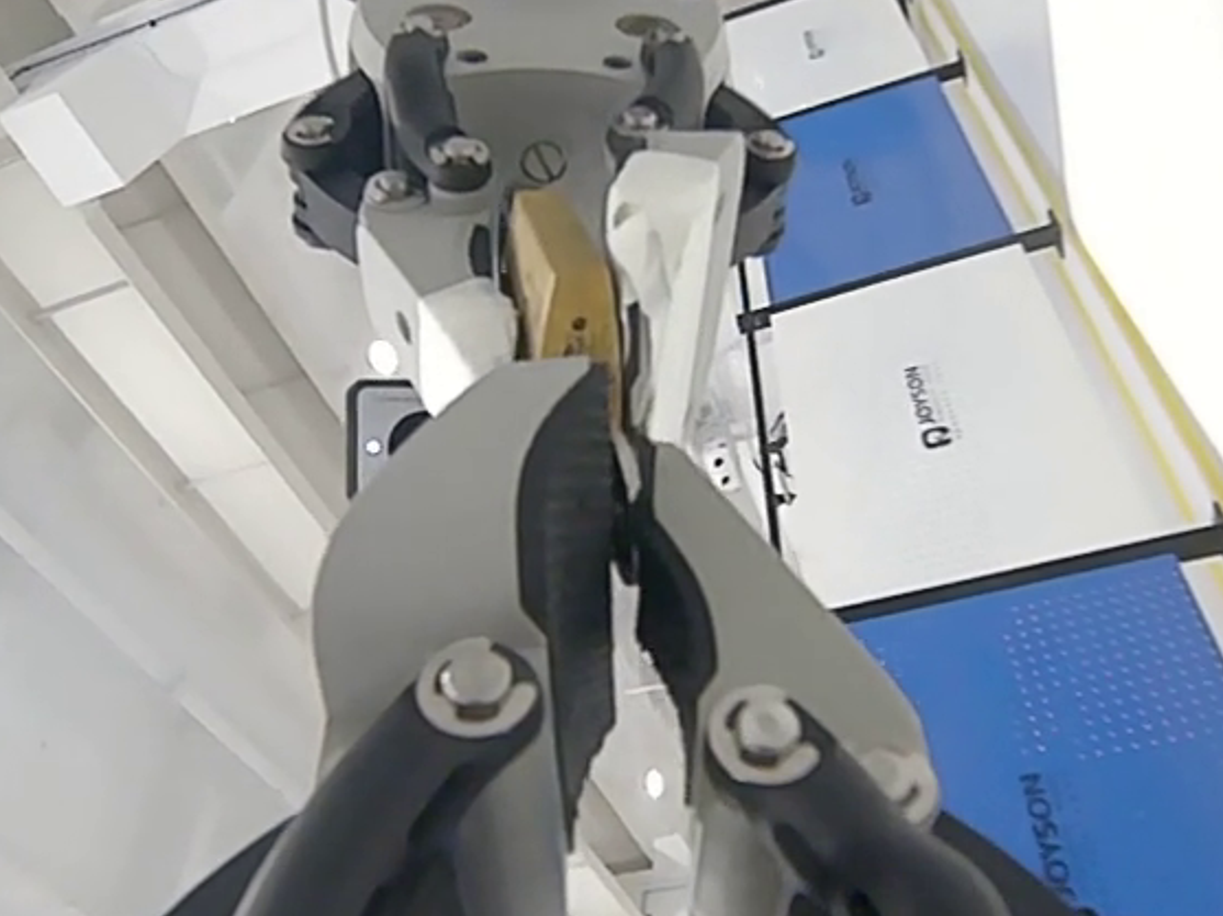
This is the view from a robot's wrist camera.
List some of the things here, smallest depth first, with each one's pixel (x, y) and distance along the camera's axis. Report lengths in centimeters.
1. white partition panel: [947, 425], 310.6 cm
2. blue partition panel: [885, 179], 412.0 cm

